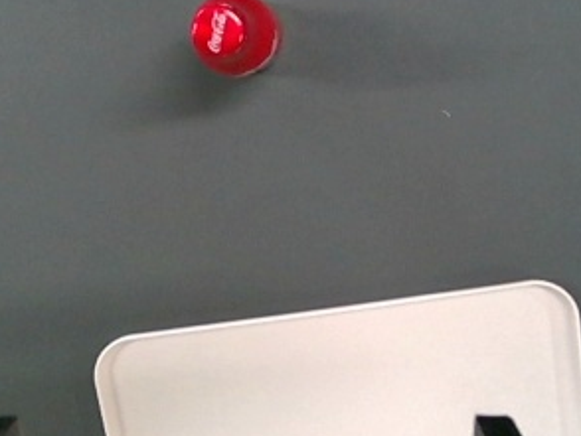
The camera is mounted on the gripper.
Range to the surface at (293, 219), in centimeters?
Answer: 58.0 cm
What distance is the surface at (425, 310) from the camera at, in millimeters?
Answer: 592 mm
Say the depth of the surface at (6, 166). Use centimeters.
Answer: 57.3 cm
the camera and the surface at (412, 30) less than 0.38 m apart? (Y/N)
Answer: N
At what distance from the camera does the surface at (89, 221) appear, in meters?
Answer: 0.582 m
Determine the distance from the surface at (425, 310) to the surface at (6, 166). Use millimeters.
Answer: 337 mm
